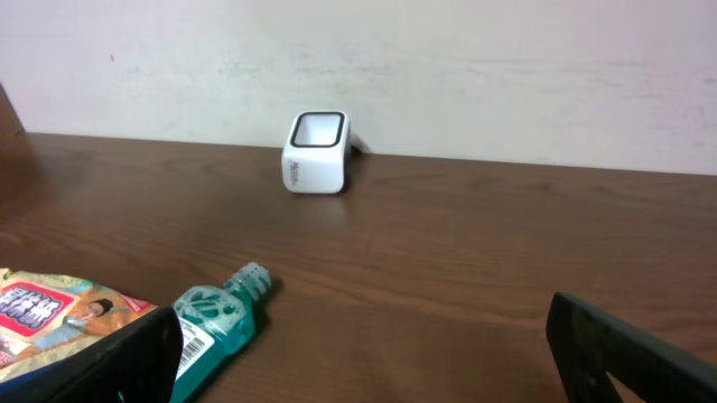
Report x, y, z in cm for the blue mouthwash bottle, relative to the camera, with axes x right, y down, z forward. (-11.1, 8.6, 28.3)
